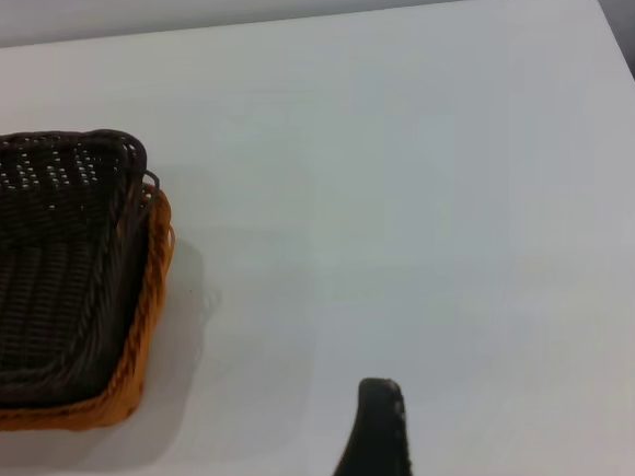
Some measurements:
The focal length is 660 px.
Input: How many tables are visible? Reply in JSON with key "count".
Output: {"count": 1}
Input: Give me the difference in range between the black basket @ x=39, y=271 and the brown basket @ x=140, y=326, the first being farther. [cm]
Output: 11.7
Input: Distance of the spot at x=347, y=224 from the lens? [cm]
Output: 57.0
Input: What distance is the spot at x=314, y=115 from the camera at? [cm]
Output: 64.2
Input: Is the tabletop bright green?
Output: No, it's white.
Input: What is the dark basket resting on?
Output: The dark basket is in a brown basket on the white table.
